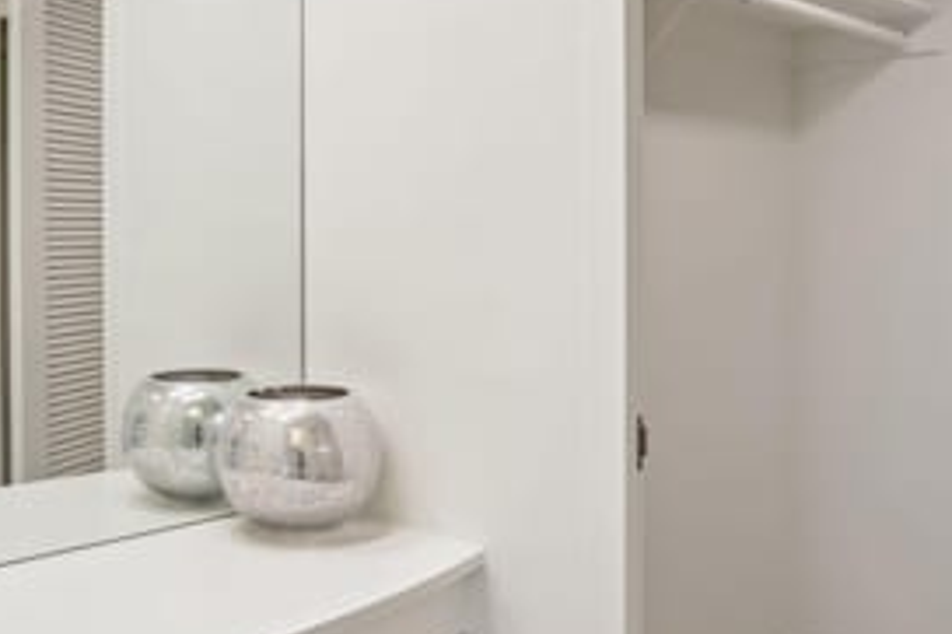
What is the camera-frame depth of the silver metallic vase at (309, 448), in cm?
181.2
